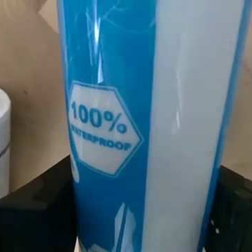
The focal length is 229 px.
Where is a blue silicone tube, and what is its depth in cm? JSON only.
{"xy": [150, 119], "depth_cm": 5.8}
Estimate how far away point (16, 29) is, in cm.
10.3
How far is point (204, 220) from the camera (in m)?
0.073
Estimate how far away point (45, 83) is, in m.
0.112
